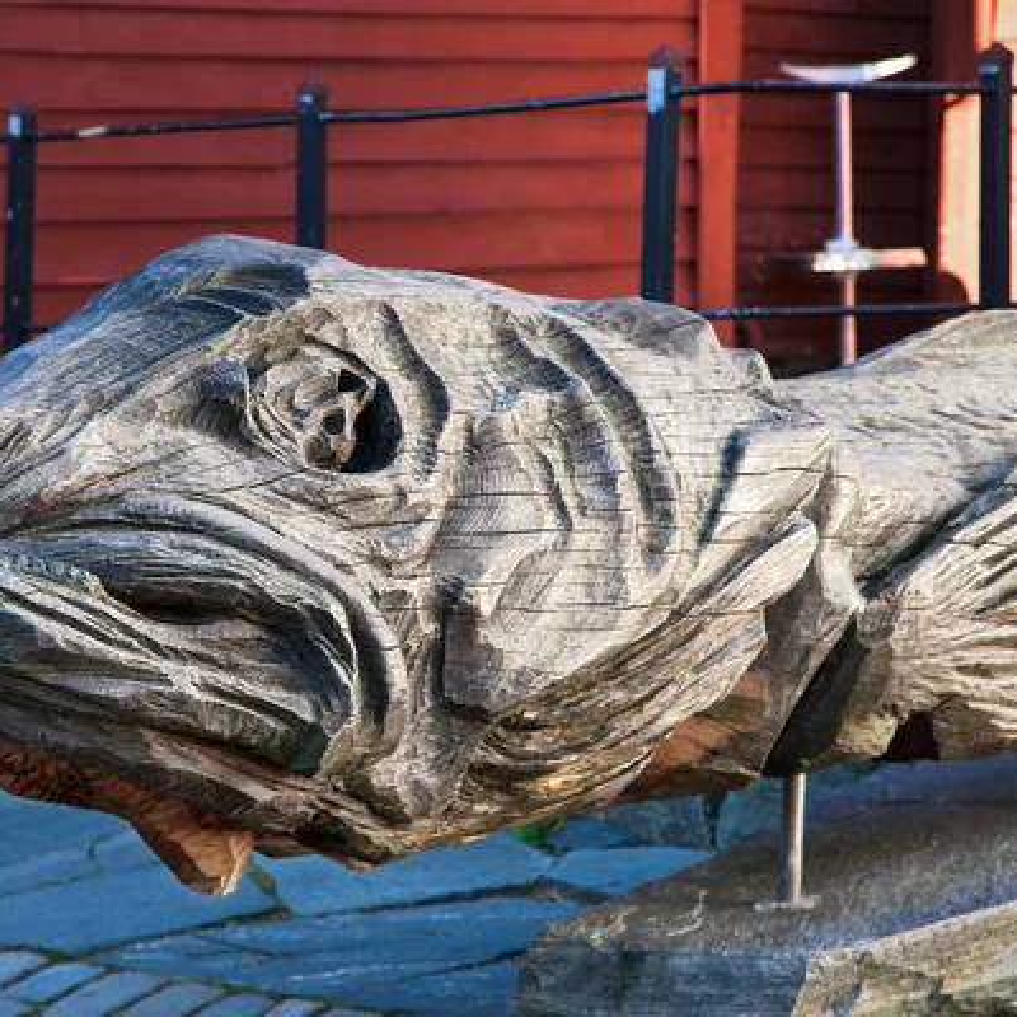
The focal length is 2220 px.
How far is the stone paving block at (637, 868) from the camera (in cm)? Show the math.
Opposite edges: (550, 868), (704, 859)
Actual span ≈ 30.5 cm
Span in pixels = √((704 − 550)² + (868 − 859)²) = 154 px
Depth = focal length × actual span / span in pixels = 2220 × 30.5 / 154 = 439.7 cm
